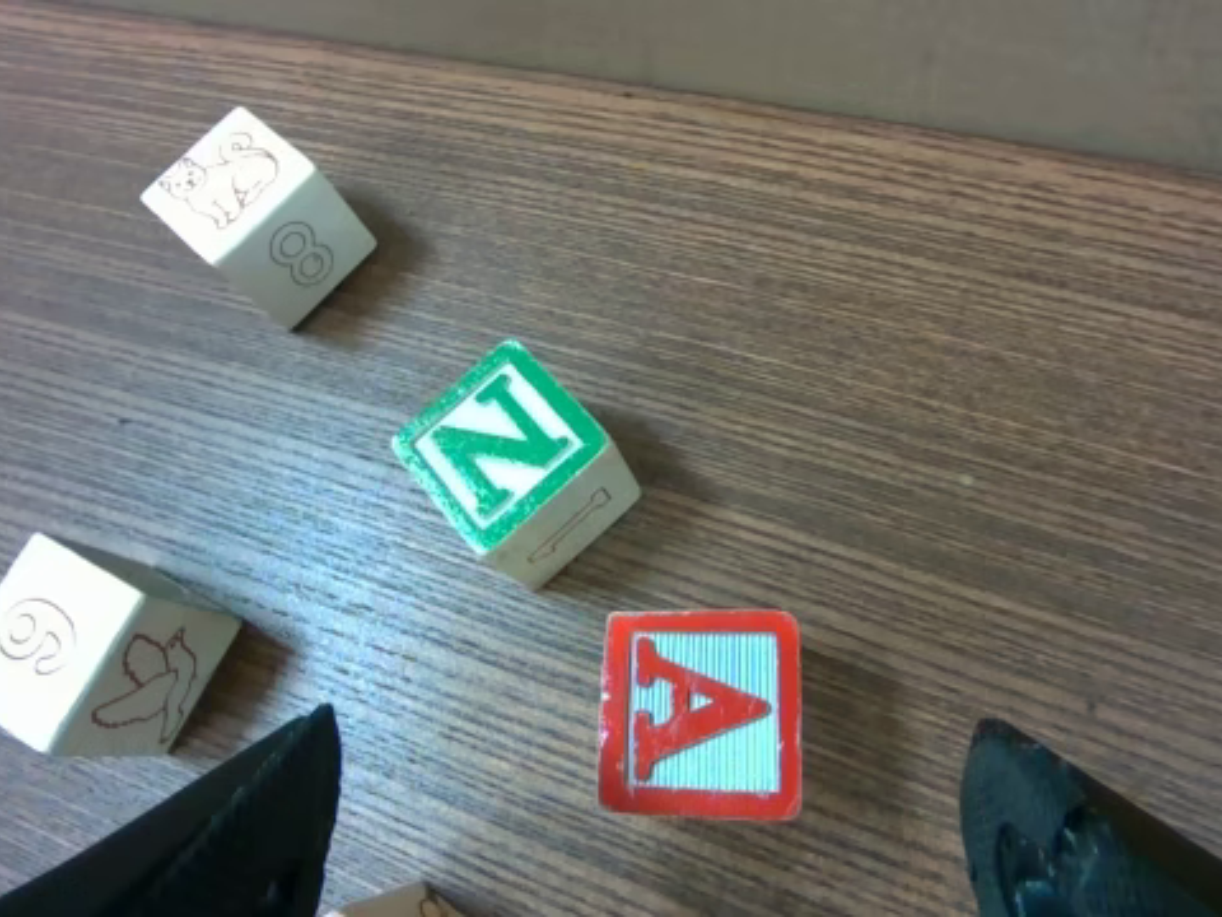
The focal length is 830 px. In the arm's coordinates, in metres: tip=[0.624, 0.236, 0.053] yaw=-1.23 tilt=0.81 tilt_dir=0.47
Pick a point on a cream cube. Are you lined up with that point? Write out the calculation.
Cream cube: at (87, 648)
Where the gripper would land if lowered vertically: (675, 763)
Gap right in the image ≈ -0.103 m
Gap up in the image ≈ 0.017 m
Image right, in the arm's axes = (cos(yaw), sin(yaw)) = (cos(-1.23), sin(-1.23)) = (0.334, -0.942)
Image up, in the arm's axes = (-sin(yaw), cos(yaw)) = (0.942, 0.334)
Move = gap right × image right + gap up × image up = -0.103 × (0.334, -0.942) + 0.017 × (0.942, 0.334) = (-0.018, 0.103) m
New position = tip + move = (0.624, 0.236) + (-0.018, 0.103) = (0.606, 0.339) m
Distance to move = √((-0.018)² + 0.103²) = 0.105 m
Lined up (within 0.02 m)? 0.105 ≥ 0.02, so no
